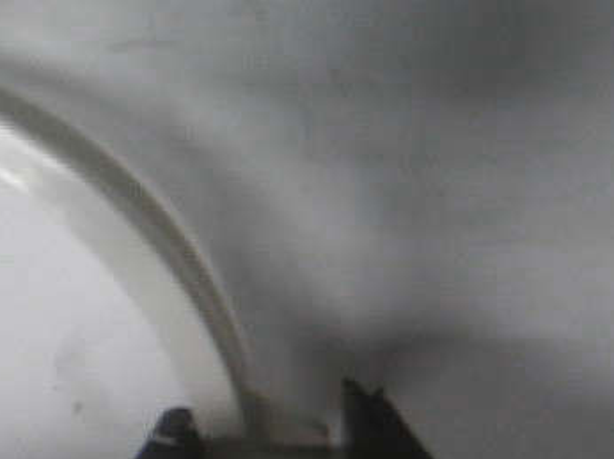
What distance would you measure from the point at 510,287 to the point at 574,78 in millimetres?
33

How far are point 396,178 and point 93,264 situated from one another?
0.161 feet

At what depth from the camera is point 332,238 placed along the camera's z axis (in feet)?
0.44

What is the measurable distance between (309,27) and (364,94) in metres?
0.01

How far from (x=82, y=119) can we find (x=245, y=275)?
3.5 cm

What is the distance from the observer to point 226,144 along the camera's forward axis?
0.436ft

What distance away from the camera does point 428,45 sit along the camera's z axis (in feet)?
0.43

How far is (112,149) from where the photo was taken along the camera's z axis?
133mm

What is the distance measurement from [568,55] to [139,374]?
82mm

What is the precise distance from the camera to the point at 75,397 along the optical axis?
0.14 m

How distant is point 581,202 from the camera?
13.5 cm

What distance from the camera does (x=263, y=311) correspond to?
5.39 inches

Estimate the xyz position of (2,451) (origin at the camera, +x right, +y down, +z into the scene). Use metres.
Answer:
(-0.049, 0.036, 0.140)

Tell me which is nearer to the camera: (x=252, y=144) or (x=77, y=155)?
(x=77, y=155)

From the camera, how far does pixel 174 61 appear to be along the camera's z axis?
5.16 inches

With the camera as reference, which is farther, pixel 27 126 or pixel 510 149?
pixel 510 149

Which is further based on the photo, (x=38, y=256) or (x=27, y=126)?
(x=38, y=256)

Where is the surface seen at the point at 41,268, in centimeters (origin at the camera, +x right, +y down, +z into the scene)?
(-4.2, 0.6, 13.6)

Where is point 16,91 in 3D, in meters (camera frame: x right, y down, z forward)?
(-0.044, -0.021, 0.131)

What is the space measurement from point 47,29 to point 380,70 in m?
0.05

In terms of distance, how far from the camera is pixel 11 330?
0.451 feet
